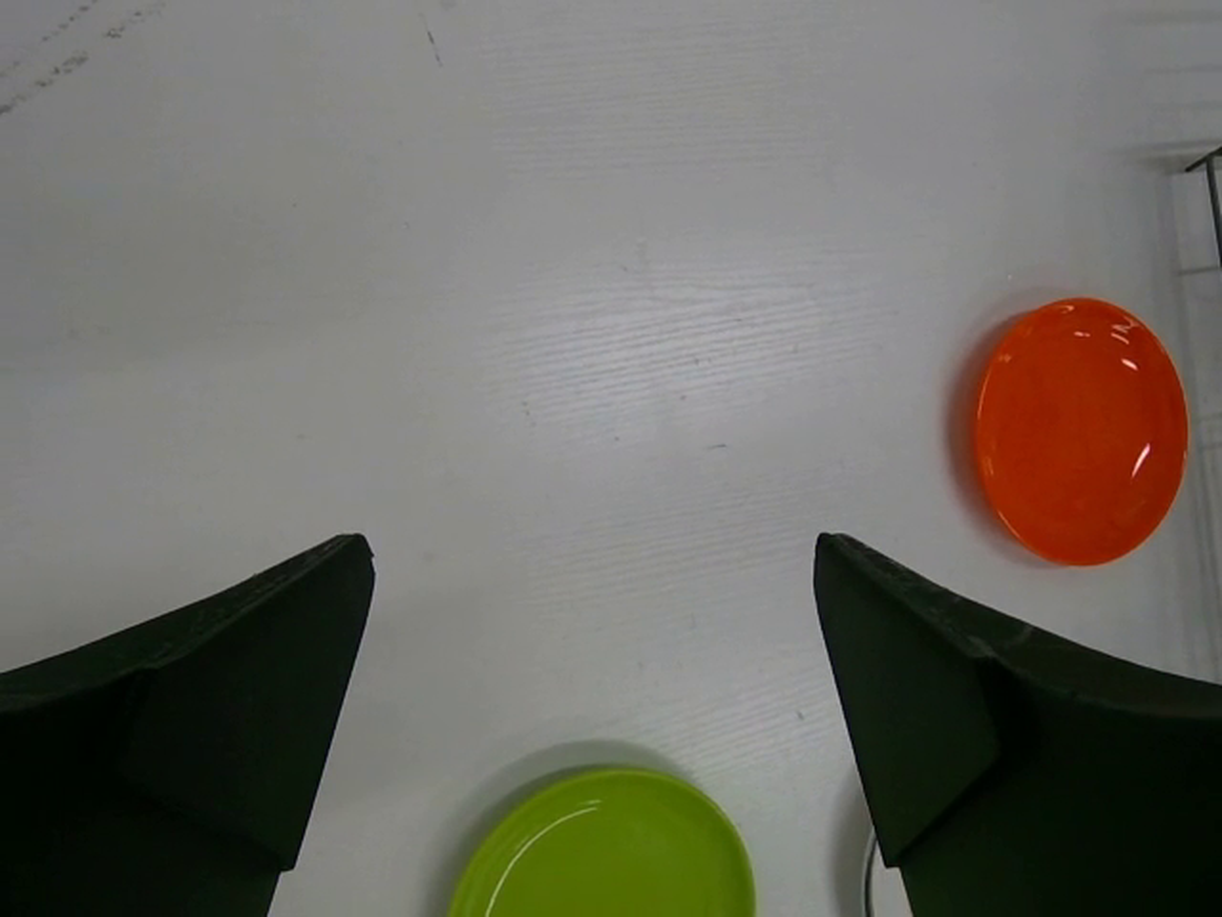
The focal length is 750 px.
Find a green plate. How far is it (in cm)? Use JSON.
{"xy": [613, 841], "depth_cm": 35.6}
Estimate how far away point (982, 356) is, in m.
0.418
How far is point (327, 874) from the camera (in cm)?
32.9
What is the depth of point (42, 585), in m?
0.301
